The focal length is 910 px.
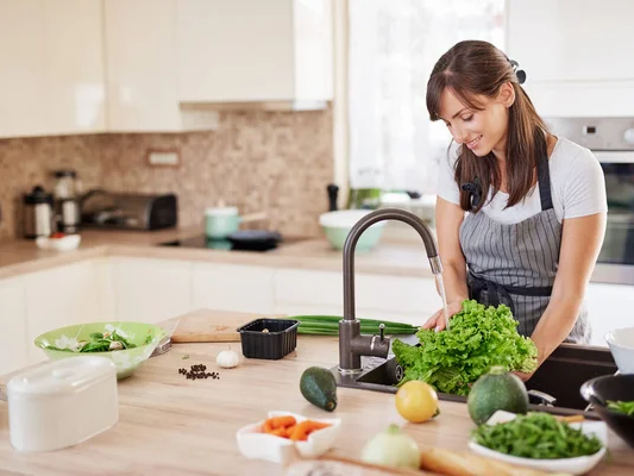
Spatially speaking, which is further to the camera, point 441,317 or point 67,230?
point 67,230

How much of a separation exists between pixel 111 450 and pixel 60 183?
3.36m

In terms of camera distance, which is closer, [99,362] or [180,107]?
[99,362]

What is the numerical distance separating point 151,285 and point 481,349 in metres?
2.65

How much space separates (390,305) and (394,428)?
90.5 inches

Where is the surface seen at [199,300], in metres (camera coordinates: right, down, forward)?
(-0.56, 0.30, 4.33)

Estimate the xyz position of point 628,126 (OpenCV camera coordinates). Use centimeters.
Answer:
(121, -43, 356)

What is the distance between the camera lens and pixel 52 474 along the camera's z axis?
1.68m

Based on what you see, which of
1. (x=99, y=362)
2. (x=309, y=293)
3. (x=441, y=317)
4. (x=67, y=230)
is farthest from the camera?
(x=67, y=230)

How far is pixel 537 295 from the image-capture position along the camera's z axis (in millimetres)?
2633

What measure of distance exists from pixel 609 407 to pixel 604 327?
1.92 m

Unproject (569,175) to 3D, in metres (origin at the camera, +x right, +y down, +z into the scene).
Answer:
(0.69, -0.17, 2.49)

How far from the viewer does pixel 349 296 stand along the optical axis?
2.18 m

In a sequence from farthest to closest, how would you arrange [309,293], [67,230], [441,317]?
[67,230]
[309,293]
[441,317]

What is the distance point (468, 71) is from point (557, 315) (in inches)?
27.1

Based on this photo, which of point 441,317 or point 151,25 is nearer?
point 441,317

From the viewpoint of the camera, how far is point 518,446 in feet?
5.16

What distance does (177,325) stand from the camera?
2.74 meters

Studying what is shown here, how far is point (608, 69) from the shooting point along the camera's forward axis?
3542 mm

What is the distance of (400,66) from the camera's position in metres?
4.50

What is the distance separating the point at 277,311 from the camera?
414cm

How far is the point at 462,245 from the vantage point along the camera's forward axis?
276 centimetres

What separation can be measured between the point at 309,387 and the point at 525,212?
947mm
